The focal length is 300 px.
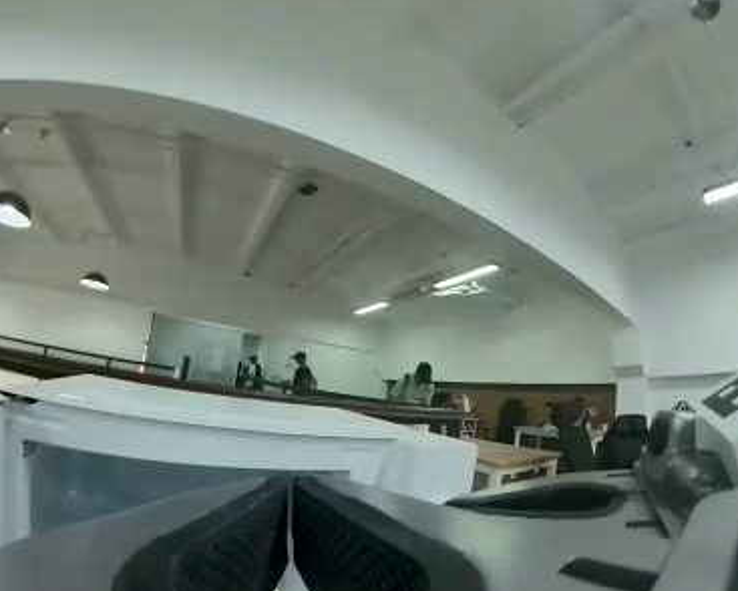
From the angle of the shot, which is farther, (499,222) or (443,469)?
(499,222)

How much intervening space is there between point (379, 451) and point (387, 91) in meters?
2.11

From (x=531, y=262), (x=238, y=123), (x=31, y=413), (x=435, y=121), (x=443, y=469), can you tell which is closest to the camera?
(x=31, y=413)

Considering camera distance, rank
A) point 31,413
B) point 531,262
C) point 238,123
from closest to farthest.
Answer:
1. point 31,413
2. point 238,123
3. point 531,262

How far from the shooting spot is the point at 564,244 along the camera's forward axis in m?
2.74

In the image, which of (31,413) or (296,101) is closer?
(31,413)

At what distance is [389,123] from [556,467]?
222.3 cm

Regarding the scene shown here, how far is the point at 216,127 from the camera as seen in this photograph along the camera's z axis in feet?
4.04

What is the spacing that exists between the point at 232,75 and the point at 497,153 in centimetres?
195.5

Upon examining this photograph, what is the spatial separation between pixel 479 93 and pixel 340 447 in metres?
2.78

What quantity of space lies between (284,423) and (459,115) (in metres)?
2.48

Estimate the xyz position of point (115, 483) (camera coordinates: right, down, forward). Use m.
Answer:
(-0.349, 0.272, 0.284)

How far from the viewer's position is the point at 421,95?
1961 mm

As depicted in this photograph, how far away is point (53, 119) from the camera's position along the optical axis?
183.4cm

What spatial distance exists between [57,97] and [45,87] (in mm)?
77

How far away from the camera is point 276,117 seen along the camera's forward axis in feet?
4.29

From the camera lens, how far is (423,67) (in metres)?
1.99

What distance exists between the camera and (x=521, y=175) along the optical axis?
8.101 ft

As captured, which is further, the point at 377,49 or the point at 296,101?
the point at 377,49

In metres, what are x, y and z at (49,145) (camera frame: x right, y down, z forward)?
(-3.458, -1.899, 2.086)

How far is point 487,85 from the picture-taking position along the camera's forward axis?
226.6cm

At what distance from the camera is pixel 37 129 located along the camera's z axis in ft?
6.02

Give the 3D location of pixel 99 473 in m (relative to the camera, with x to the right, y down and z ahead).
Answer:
(-0.367, 0.253, 0.273)
